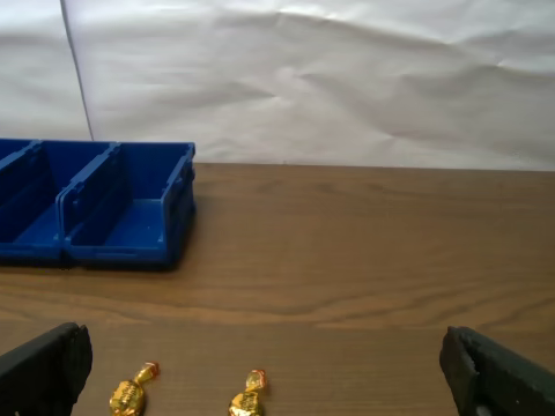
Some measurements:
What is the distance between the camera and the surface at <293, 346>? About 30.5 centimetres.
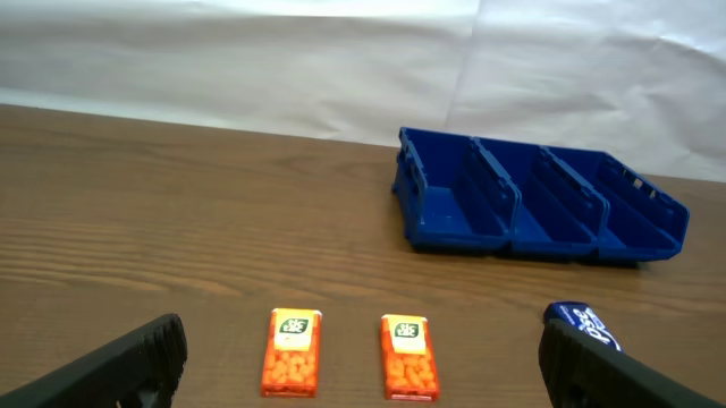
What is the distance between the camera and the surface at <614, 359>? About 6.9 centimetres.
